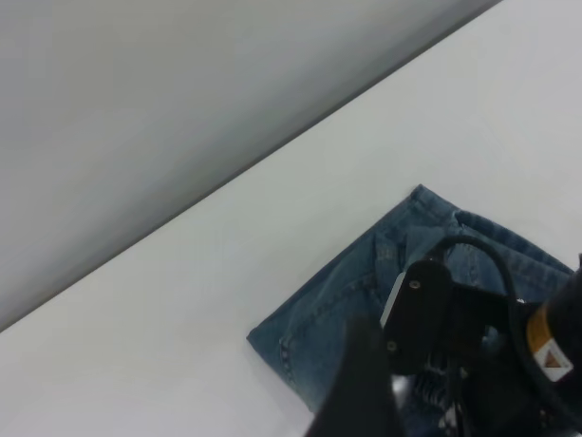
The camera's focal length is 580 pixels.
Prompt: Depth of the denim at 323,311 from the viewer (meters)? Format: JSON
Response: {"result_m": 0.518}

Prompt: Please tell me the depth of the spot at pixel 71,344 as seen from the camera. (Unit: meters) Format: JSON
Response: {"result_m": 0.538}

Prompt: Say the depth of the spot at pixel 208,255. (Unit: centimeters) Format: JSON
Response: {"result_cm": 57.5}

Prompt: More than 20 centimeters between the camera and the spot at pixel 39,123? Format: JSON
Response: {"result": true}

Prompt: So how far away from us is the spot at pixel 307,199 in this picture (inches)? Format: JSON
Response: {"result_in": 23.4}

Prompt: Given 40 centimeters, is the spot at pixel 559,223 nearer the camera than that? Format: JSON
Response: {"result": false}

